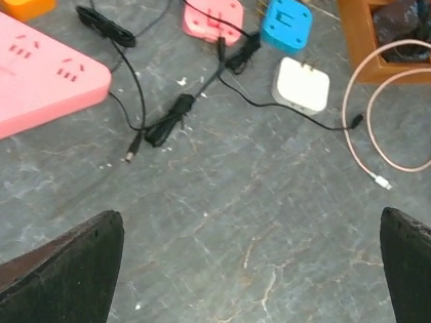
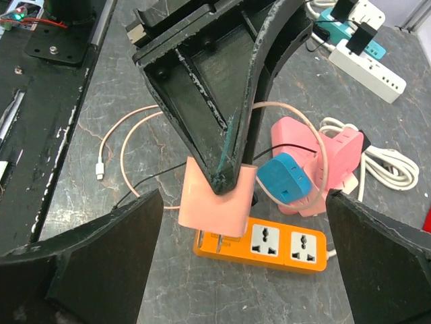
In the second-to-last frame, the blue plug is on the right.
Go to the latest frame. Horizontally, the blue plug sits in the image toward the right.
